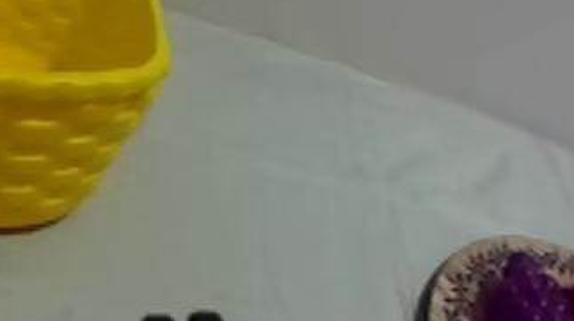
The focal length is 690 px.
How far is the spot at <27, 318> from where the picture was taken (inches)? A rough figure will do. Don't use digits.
thirteen inches

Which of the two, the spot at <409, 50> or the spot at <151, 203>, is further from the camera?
the spot at <409, 50>

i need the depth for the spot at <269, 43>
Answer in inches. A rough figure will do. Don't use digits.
twenty-eight inches

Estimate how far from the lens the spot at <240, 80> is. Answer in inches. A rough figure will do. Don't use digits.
twenty-four inches

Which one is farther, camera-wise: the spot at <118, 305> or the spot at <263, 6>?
the spot at <263, 6>

